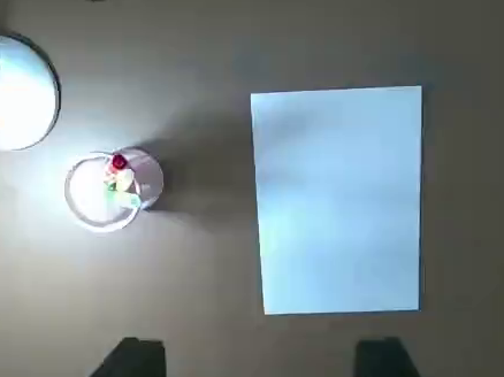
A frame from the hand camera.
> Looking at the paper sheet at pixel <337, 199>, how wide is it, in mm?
212
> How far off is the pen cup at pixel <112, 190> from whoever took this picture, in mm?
510
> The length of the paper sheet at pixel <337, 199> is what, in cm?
29.7
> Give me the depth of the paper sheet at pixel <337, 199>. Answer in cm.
57.8
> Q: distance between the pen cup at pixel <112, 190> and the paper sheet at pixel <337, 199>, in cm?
27.4
